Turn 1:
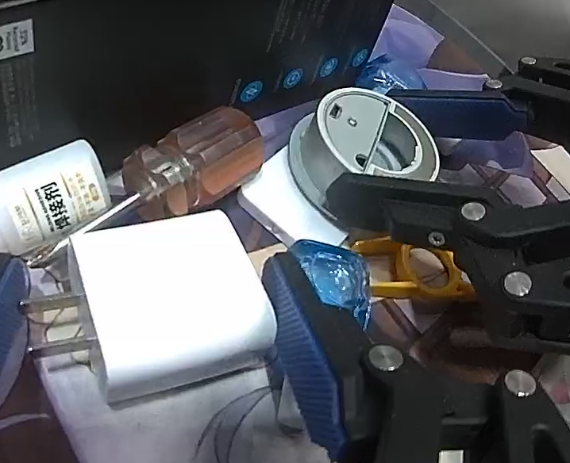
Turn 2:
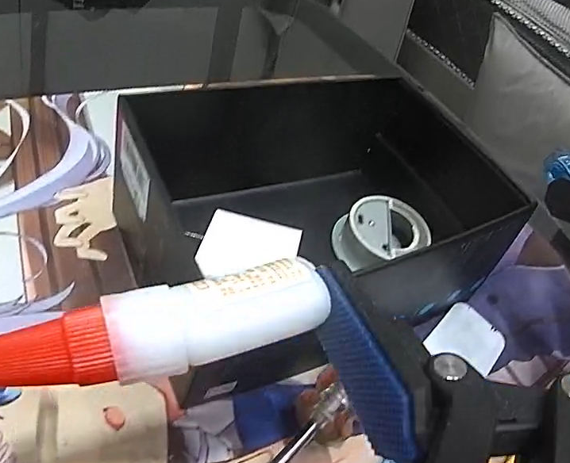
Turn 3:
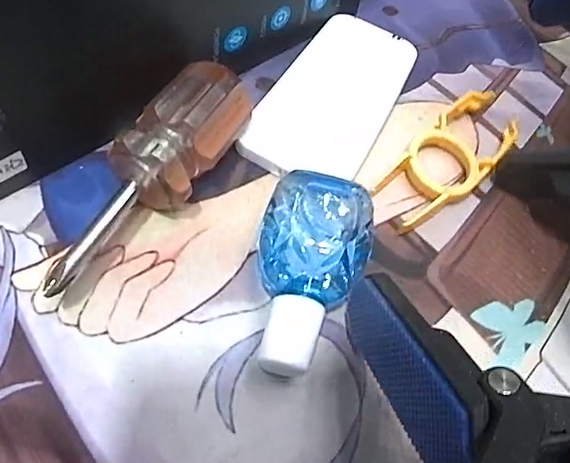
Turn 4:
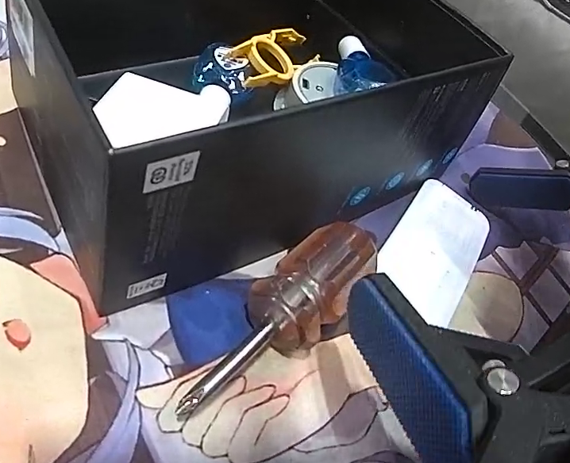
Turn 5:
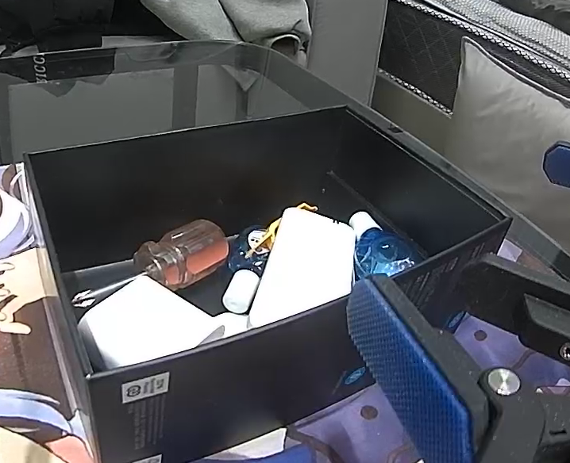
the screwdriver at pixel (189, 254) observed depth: 22.2 centimetres.
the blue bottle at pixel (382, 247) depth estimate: 23.9 centimetres.
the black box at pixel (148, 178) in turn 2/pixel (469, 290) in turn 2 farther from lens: Pixel (469, 290) in turn 2.
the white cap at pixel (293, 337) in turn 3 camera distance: 11.5 centimetres.
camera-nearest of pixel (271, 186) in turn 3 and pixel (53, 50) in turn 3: Pixel (53, 50) in turn 3.
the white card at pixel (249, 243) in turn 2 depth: 22.1 centimetres.
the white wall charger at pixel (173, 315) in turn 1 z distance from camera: 10.7 centimetres.
